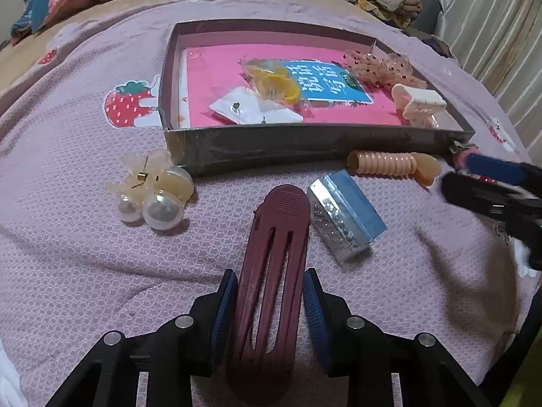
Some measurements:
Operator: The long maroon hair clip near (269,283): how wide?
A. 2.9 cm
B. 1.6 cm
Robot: A.
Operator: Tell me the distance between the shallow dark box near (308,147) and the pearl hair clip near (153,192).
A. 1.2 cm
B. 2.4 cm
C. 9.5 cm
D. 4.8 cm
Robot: C.
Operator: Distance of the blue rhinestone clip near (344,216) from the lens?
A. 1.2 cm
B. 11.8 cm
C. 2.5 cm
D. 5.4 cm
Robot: B.
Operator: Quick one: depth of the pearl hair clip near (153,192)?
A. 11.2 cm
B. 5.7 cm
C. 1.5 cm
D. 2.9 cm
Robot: A.
